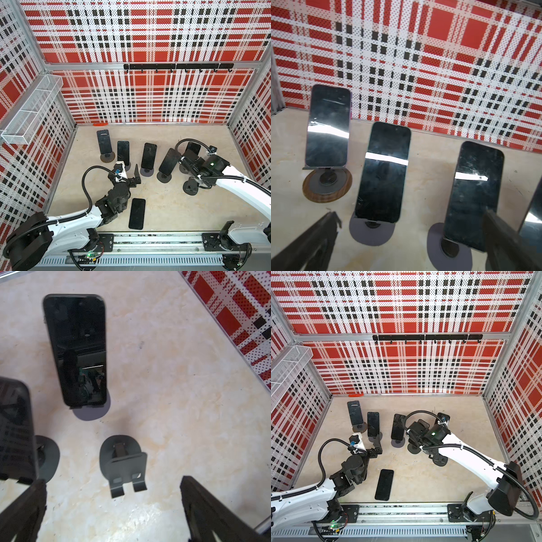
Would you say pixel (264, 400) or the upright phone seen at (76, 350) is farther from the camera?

pixel (264, 400)

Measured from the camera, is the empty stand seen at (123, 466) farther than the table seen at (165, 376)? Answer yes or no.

no

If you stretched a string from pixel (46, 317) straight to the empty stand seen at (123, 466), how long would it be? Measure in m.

0.200 m

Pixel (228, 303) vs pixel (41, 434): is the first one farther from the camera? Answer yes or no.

yes

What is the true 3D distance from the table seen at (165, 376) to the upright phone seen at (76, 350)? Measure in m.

0.212 m

